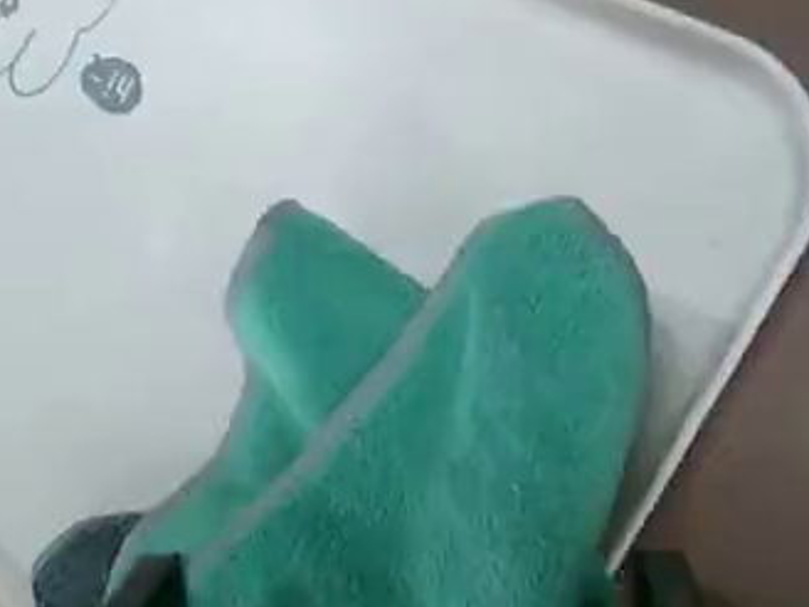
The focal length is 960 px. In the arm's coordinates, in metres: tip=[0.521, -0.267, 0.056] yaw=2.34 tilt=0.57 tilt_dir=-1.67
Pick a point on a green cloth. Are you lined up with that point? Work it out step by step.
Green cloth: pixel (442, 479)
Where the gripper would land: (417, 573)
Error right in the picture ≈ 0.002 m
Error up in the picture ≈ 0.015 m
Picture right, in the arm's axes = (cos(yaw), sin(yaw)) = (cos(2.34), sin(2.34)) = (-0.696, 0.718)
Picture up, in the arm's axes = (-sin(yaw), cos(yaw)) = (-0.718, -0.696)
Move = error right × picture right + error up × picture up = 0.002 × (-0.696, 0.718) + 0.015 × (-0.718, -0.696) = (-0.012, -0.009) m
Target = tip + move = (0.521, -0.267) + (-0.012, -0.009) = (0.509, -0.276) m
Length of the move = √((-0.012)² + (-0.009)²) = 0.015 m
Lined up (within 0.02 m)? 0.015 < 0.02, so yes
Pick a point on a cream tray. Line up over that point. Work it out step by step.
Cream tray: pixel (173, 136)
Where the gripper would land: (417, 573)
Error right in the picture ≈ -0.103 m
Error up in the picture ≈ 0.115 m
Picture right, in the arm's axes = (cos(yaw), sin(yaw)) = (cos(2.34), sin(2.34)) = (-0.696, 0.718)
Picture up, in the arm's axes = (-sin(yaw), cos(yaw)) = (-0.718, -0.696)
Move = error right × picture right + error up × picture up = -0.103 × (-0.696, 0.718) + 0.115 × (-0.718, -0.696) = (-0.011, -0.154) m
Target = tip + move = (0.521, -0.267) + (-0.011, -0.154) = (0.510, -0.421) m
Length of the move = √((-0.011)² + (-0.154)²) = 0.154 m
Lined up already (within 0.02 m)? 0.154 ≥ 0.02, so no
